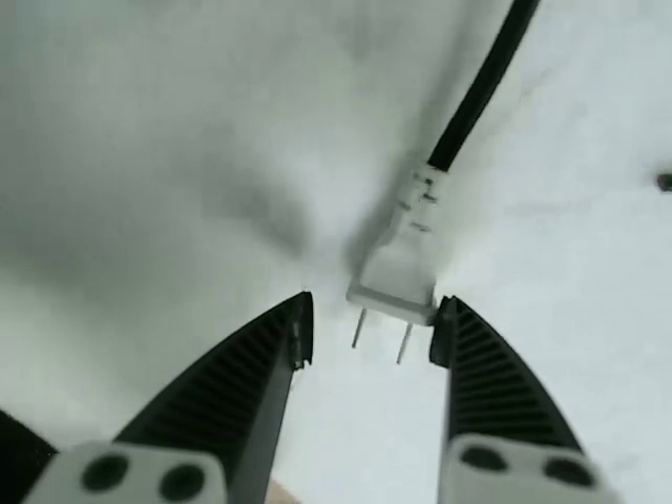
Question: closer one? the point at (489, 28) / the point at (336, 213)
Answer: The point at (489, 28)

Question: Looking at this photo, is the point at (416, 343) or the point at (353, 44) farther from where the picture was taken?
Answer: The point at (416, 343)

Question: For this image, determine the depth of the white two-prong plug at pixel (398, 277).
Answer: 127 millimeters

